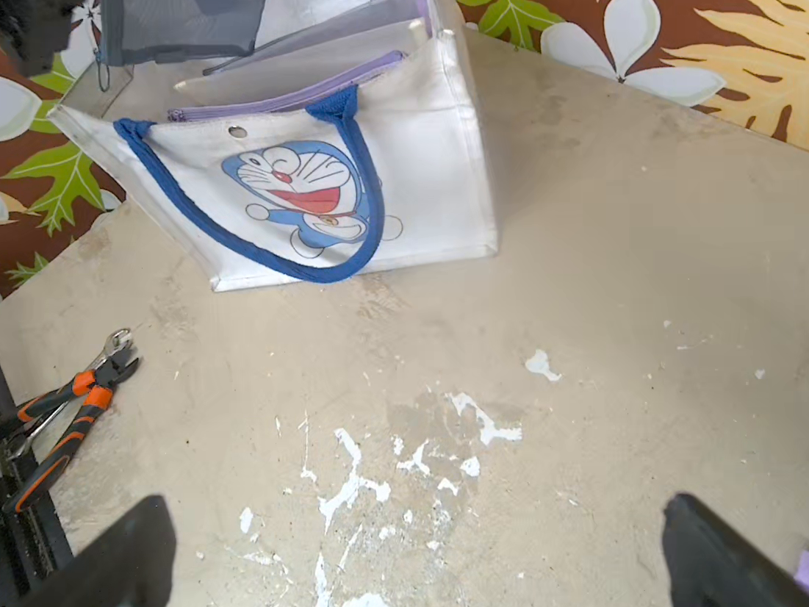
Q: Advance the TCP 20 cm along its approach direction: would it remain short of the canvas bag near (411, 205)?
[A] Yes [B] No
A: A
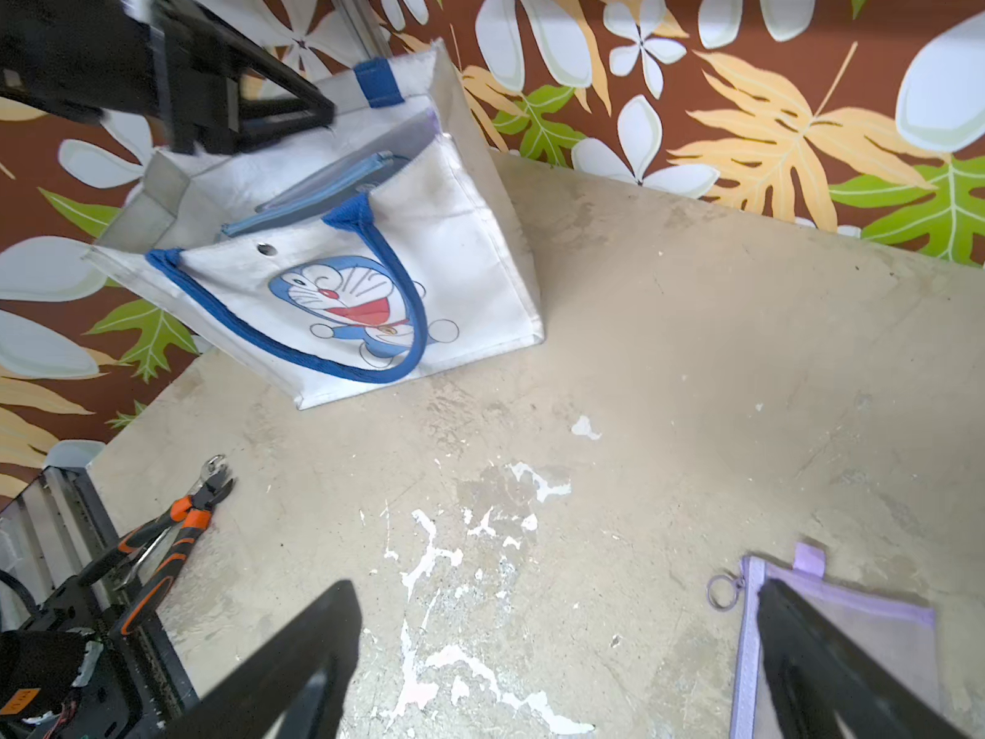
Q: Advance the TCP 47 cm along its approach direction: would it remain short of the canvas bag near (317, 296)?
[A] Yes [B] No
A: B
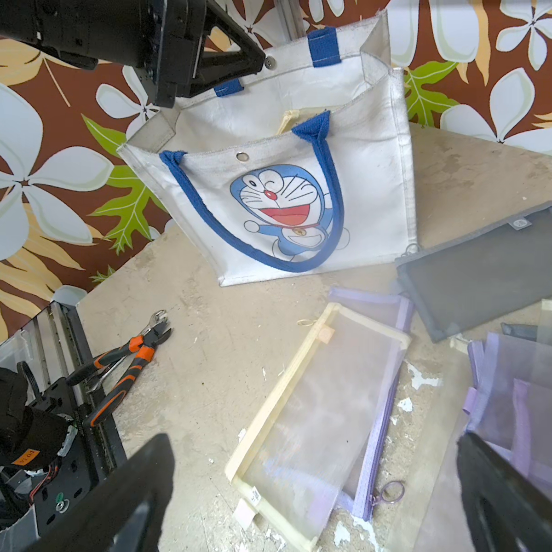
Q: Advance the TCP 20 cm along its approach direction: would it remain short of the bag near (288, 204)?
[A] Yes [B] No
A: A
